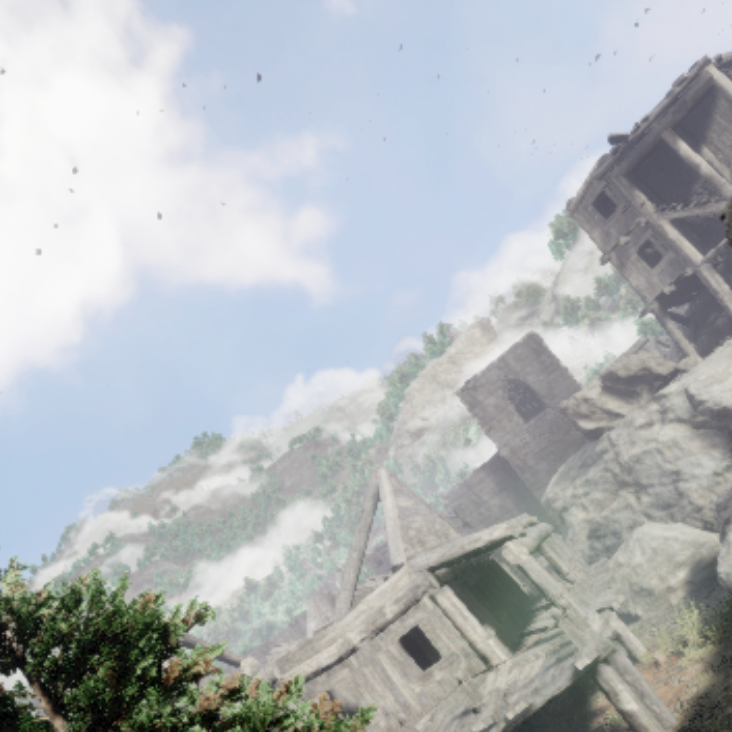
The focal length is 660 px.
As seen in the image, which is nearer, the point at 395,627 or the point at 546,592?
the point at 546,592

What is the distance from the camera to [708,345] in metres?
27.9

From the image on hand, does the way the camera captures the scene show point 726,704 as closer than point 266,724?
No

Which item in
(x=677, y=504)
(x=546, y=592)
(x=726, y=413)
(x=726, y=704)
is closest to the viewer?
(x=726, y=704)

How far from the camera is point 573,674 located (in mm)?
11420

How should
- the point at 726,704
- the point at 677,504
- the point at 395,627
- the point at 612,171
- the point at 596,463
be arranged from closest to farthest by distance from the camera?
1. the point at 726,704
2. the point at 395,627
3. the point at 677,504
4. the point at 596,463
5. the point at 612,171

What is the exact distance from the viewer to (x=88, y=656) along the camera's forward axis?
597 cm

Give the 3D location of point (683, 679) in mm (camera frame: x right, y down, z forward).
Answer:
(7052, 7056, 14453)

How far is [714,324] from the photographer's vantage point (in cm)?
2794

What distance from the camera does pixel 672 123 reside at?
2689cm

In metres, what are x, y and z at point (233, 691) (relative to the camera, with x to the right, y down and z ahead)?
(-1.48, 3.63, 6.91)

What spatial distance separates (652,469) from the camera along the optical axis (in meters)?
23.0

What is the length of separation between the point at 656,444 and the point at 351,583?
38.5 feet

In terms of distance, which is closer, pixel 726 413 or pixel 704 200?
pixel 726 413

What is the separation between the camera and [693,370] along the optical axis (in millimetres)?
23204

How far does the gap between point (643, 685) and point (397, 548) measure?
597 centimetres

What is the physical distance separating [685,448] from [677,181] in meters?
12.6

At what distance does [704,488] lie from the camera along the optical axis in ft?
69.3

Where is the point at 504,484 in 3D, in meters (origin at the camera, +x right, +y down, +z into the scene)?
(8.64, 7.68, 41.59)

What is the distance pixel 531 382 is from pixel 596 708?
83.8ft

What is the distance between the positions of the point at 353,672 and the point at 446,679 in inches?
89.9

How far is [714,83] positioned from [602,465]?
14236mm

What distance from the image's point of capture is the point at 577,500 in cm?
2640
